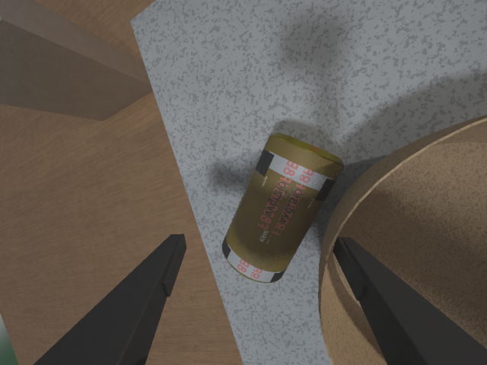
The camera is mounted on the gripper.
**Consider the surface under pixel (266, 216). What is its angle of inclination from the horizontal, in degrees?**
5

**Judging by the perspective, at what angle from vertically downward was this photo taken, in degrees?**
20

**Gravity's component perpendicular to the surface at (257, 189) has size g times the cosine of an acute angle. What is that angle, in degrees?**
36

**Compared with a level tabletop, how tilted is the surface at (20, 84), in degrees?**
90

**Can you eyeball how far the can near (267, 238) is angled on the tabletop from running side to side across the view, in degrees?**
66

